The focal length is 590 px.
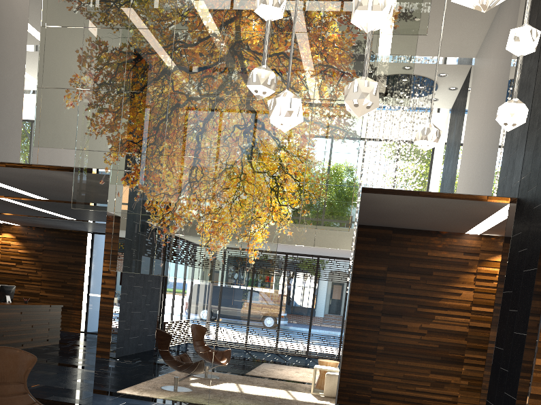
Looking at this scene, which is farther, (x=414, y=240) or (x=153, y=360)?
(x=414, y=240)

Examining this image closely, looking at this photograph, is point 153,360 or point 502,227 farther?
point 502,227

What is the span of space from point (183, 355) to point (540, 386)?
3644 millimetres

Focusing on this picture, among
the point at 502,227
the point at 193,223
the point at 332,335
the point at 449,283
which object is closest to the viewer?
the point at 193,223

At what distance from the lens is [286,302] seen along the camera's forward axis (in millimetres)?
6327

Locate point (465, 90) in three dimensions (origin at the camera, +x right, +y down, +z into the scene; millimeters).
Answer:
(1935, -1055, 6430)

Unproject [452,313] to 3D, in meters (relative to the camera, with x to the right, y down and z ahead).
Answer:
(2.75, 1.65, 8.83)

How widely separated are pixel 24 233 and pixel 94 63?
11.8m

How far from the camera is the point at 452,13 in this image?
6576mm

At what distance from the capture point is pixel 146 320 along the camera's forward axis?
21.4 feet

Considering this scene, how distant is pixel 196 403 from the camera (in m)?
6.28

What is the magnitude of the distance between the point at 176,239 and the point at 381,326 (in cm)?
446

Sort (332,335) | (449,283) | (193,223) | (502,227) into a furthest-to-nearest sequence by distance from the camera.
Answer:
1. (449,283)
2. (502,227)
3. (332,335)
4. (193,223)

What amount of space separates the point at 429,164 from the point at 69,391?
534cm

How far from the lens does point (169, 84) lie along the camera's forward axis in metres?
5.92

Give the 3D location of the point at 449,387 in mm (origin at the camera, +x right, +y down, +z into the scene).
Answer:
(2740, 2763, 8658)

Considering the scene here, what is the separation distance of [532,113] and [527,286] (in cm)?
187

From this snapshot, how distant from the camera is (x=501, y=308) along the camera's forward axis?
598 centimetres

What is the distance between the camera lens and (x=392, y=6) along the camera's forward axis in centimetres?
73

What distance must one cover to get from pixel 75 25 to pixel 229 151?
1953mm

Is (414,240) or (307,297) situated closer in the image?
(307,297)

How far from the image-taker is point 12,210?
41.7 feet

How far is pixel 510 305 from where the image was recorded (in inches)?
222
